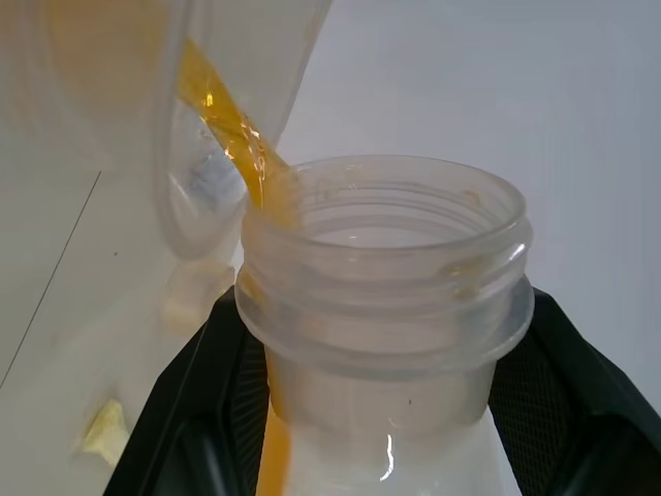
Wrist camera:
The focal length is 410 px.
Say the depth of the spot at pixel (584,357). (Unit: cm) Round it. 7 centimeters
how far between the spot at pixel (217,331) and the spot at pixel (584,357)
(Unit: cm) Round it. 6 centimeters
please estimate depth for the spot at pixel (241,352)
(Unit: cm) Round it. 7 centimeters
